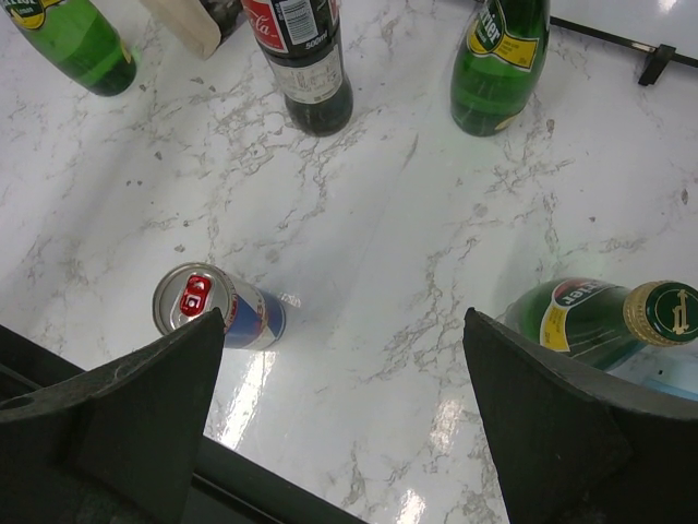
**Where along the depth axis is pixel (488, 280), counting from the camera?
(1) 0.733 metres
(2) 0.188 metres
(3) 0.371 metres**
3

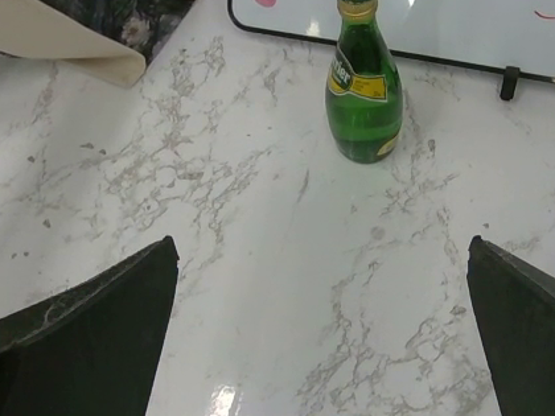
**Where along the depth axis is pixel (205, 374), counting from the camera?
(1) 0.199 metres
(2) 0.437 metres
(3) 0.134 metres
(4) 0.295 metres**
2

